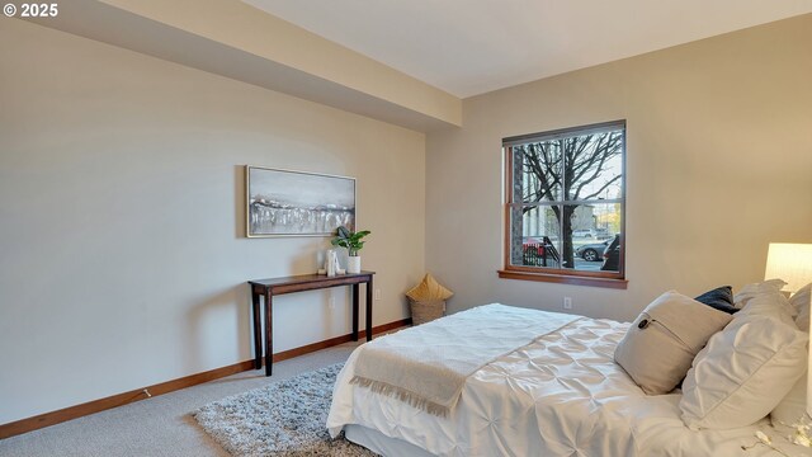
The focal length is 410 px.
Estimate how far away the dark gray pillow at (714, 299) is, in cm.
201.4
